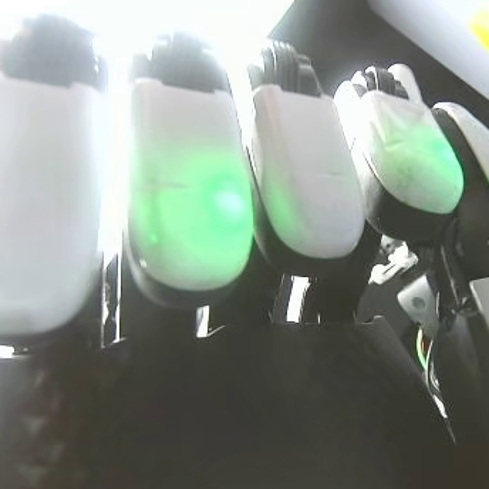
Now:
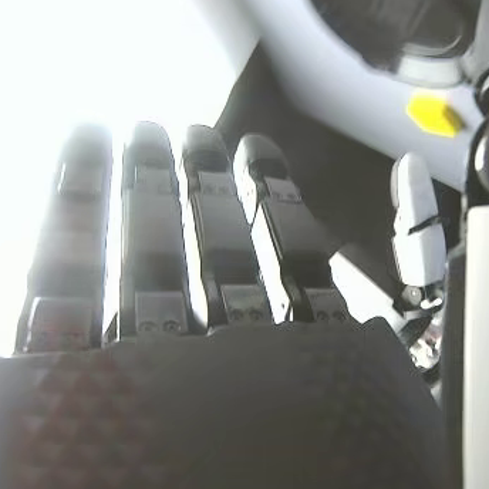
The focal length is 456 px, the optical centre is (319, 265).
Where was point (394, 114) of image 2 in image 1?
[459, 29]
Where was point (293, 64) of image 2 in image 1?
out of view
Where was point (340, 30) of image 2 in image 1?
out of view
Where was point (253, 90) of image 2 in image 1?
out of view
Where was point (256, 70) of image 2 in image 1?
out of view
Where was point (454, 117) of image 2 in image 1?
out of view
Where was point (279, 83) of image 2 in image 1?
out of view
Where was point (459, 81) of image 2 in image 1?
out of view
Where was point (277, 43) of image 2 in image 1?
out of view
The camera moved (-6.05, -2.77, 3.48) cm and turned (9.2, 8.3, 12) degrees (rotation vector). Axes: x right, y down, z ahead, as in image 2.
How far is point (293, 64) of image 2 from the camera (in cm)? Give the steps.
Match in image 1: out of view, so can't triangulate
Estimated depth ≈ 59.9 cm
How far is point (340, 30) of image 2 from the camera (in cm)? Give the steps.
Match in image 1: out of view, so can't triangulate
Estimated depth ≈ 40.2 cm
